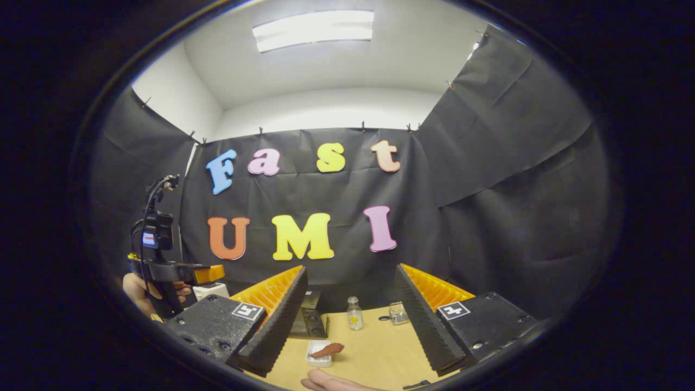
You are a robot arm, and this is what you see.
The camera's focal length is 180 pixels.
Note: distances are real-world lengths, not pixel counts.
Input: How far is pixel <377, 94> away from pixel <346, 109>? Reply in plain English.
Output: It comes to 72.6 cm.
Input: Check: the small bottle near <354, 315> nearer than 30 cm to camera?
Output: no
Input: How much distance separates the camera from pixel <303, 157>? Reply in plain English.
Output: I'd say 124.0 cm.
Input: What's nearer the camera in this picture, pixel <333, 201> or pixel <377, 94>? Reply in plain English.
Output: I'd say pixel <333, 201>.
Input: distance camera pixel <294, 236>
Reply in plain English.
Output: I'd estimate 101.8 cm.
